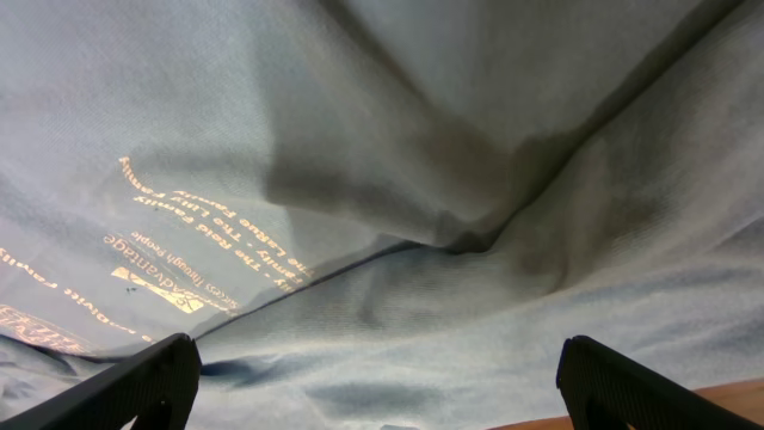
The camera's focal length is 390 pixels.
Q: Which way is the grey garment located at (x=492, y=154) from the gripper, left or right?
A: Right
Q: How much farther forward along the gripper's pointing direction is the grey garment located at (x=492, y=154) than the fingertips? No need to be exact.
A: 3 cm
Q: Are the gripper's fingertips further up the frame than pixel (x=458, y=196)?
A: No
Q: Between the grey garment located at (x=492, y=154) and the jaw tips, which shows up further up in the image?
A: The grey garment located at (x=492, y=154)
